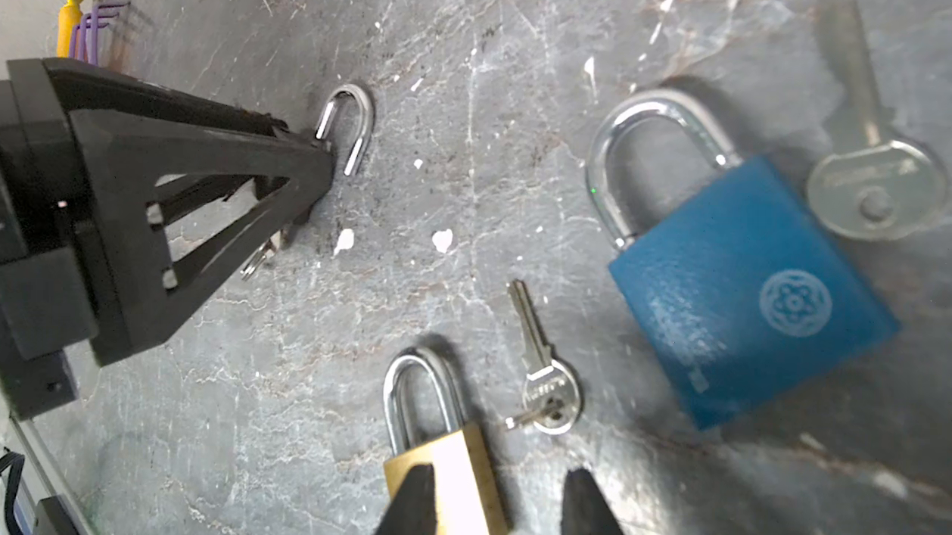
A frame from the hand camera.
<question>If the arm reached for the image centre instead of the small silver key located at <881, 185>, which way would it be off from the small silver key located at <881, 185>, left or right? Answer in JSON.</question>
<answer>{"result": "left"}</answer>
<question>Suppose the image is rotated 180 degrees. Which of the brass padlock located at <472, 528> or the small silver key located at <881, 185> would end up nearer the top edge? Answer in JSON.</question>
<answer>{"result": "the brass padlock"}</answer>
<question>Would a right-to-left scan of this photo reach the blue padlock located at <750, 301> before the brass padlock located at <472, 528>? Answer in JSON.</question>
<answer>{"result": "yes"}</answer>
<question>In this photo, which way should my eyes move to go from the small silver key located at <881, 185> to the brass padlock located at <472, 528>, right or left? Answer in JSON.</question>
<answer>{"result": "left"}</answer>
